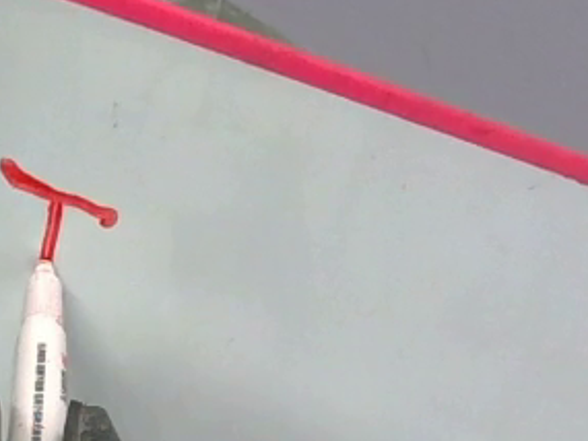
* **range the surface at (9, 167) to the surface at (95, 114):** 2cm
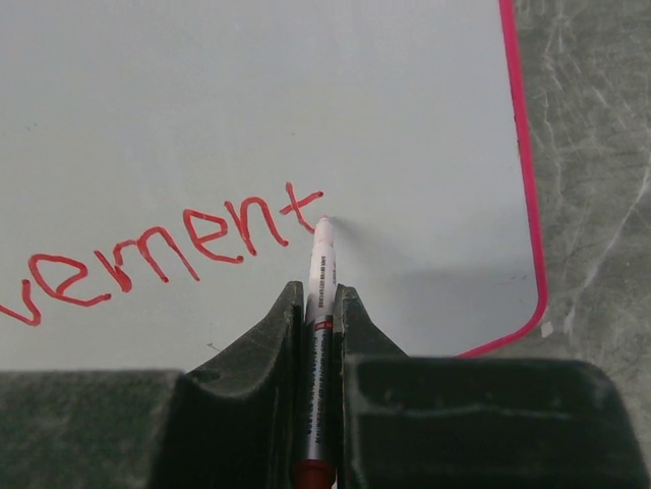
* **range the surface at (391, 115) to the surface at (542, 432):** 18cm
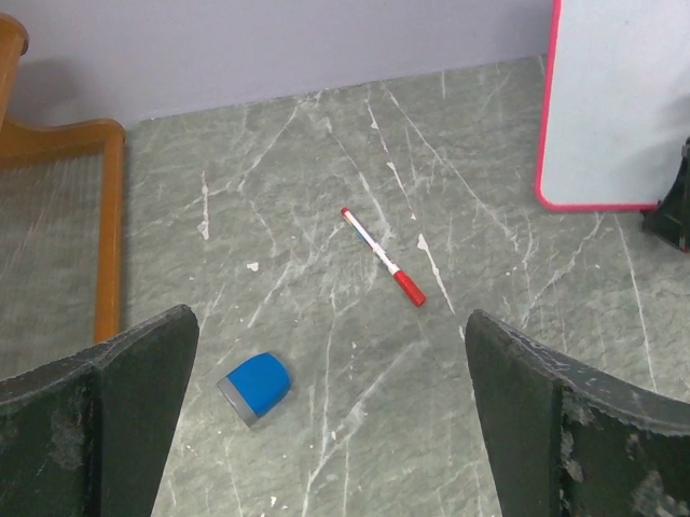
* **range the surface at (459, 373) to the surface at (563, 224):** 21cm
